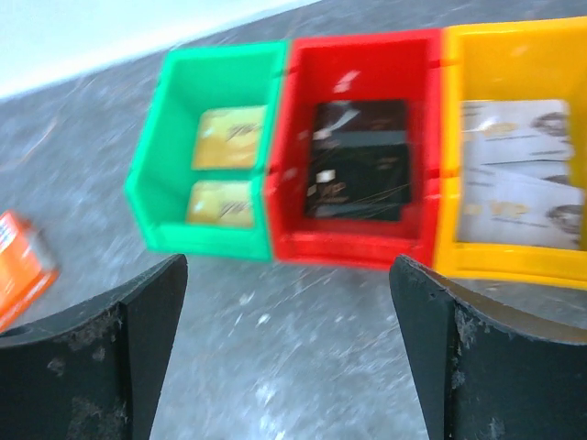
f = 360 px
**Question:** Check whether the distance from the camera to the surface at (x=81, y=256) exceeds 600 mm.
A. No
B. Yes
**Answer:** A. No

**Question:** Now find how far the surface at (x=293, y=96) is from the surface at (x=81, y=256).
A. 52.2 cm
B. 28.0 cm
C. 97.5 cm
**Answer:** B. 28.0 cm

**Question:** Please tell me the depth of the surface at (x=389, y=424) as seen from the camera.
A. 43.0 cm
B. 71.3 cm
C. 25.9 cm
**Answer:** C. 25.9 cm

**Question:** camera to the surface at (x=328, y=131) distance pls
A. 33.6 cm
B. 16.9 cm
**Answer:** A. 33.6 cm

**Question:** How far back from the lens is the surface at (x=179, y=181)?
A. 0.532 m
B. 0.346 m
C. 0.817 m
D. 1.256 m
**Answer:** B. 0.346 m

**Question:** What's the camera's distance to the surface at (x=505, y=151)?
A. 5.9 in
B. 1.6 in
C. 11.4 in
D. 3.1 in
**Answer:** C. 11.4 in

